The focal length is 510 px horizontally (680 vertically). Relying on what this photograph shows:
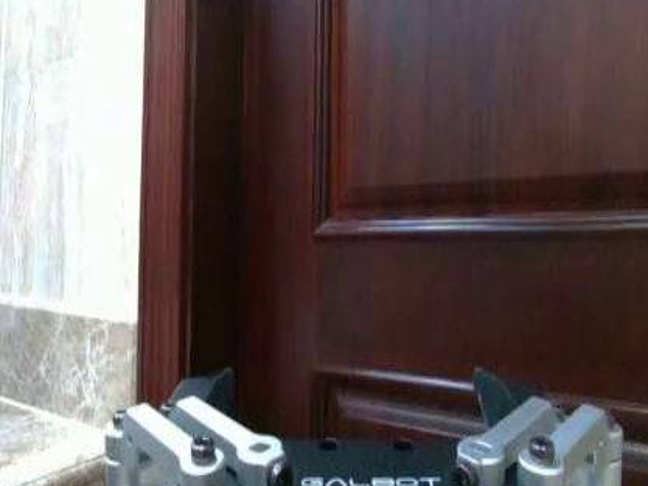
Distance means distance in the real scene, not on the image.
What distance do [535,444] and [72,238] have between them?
0.754 m

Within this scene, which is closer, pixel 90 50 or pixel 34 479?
pixel 34 479

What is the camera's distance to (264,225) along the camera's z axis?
2.272 ft

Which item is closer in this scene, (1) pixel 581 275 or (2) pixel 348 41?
(1) pixel 581 275

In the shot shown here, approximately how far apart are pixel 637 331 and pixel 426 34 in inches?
12.84

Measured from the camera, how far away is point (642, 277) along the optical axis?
474mm

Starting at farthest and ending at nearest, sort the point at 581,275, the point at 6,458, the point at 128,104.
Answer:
the point at 128,104
the point at 6,458
the point at 581,275

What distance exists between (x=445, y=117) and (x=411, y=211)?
9.1 cm

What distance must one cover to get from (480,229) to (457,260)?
37 millimetres

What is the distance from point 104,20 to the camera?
0.745 m

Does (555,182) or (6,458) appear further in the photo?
(6,458)

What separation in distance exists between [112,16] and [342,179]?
399 mm

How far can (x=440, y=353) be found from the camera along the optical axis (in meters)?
0.567

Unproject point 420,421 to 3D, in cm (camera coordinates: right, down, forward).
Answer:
(11.1, 15.1, 57.8)

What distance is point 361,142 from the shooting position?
2.065ft

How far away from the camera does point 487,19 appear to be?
55.7 centimetres

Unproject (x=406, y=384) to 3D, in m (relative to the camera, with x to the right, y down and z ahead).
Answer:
(0.096, 0.120, 0.583)

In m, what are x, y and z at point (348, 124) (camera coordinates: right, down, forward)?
(0.033, -0.114, 0.639)

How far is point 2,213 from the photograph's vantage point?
842 millimetres

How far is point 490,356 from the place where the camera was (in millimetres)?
540

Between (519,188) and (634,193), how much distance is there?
106 millimetres

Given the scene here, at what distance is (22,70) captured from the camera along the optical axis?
840mm

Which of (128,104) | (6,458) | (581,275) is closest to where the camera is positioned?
(581,275)
